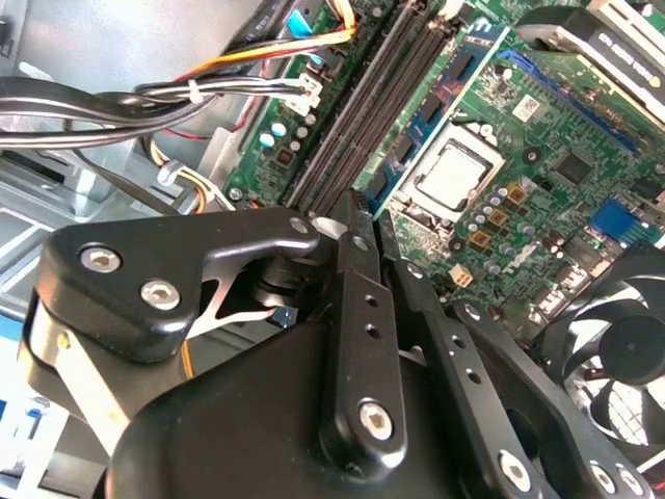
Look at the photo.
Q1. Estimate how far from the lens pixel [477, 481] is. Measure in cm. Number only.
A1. 6.5

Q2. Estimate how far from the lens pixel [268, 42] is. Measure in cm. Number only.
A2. 17.9

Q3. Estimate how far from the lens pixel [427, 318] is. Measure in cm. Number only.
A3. 10.1

